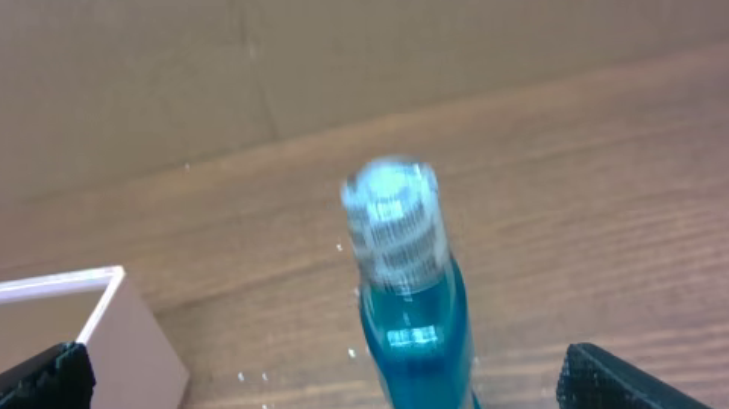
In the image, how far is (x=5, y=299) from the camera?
0.289 meters

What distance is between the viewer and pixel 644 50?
1.930 feet

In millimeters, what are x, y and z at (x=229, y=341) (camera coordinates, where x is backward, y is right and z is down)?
(-352, -99, 99)

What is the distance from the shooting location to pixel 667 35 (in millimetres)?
581

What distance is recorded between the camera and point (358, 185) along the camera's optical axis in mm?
159

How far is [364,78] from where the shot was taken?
0.579 meters

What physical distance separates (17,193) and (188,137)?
0.262 metres

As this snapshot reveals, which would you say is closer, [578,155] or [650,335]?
[650,335]

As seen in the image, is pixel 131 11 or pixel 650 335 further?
pixel 131 11

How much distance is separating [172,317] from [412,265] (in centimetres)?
29.4

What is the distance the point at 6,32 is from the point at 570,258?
0.612m

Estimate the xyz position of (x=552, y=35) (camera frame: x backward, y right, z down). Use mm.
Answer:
(-570, 210, -191)

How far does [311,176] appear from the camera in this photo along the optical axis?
1.707 feet

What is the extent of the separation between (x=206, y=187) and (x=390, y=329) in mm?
439

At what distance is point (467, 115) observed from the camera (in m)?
0.560

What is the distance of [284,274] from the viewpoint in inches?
15.81

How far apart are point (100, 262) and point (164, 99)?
0.214 meters

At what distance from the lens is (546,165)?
45.2 cm

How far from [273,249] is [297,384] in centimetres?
14.6

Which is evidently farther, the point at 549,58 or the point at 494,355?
the point at 549,58

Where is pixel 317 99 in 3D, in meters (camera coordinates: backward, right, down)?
(-0.589, -0.058, -0.127)

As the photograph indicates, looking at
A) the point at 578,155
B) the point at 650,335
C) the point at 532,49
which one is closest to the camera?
the point at 650,335

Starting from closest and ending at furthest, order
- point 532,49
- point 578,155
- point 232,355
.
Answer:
point 232,355
point 578,155
point 532,49
